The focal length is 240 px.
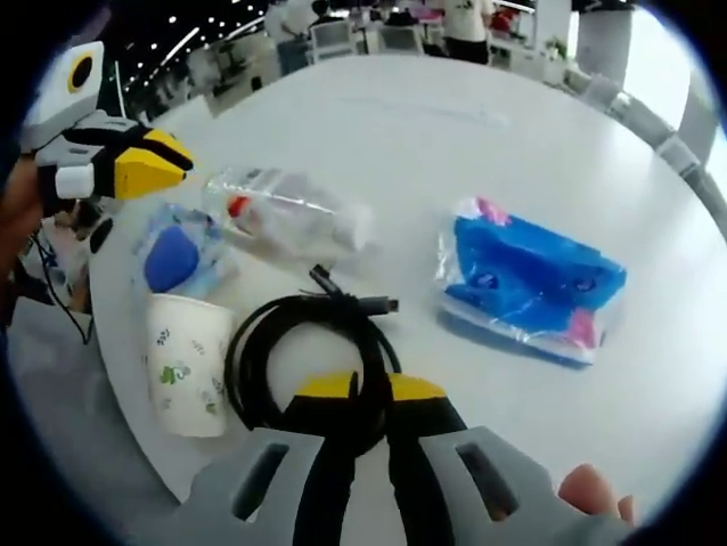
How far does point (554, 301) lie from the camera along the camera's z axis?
0.411ft

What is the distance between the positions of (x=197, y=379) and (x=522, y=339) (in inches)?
7.65

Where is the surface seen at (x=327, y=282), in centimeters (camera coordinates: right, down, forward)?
(-2.3, 0.6, 15.6)

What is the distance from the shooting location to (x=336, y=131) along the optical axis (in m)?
0.30

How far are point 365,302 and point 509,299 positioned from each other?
0.09m

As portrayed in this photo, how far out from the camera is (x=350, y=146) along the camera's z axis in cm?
26.7

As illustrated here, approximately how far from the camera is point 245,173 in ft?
0.58

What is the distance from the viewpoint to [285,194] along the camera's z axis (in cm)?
15.9

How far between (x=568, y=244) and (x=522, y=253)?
7.7cm

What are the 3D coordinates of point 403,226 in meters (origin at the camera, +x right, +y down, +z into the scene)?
(0.033, -0.038, 0.191)

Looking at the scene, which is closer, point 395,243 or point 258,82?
point 395,243

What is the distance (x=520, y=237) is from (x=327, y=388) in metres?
0.14

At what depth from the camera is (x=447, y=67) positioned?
1.641 feet

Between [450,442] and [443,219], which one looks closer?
[450,442]

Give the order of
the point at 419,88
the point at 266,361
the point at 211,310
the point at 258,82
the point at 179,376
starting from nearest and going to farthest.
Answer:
the point at 179,376 < the point at 211,310 < the point at 266,361 < the point at 419,88 < the point at 258,82

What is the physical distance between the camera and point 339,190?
0.22 m

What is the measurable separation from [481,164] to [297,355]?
25.3cm

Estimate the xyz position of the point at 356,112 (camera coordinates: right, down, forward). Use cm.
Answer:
(-1.3, -25.9, 32.8)

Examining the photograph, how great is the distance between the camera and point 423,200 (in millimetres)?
204

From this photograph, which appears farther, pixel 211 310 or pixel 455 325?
pixel 455 325

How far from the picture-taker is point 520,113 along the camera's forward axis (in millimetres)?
299

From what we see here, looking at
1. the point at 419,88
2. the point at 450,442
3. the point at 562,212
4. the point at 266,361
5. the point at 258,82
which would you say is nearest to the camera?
the point at 450,442

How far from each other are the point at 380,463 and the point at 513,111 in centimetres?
52.0
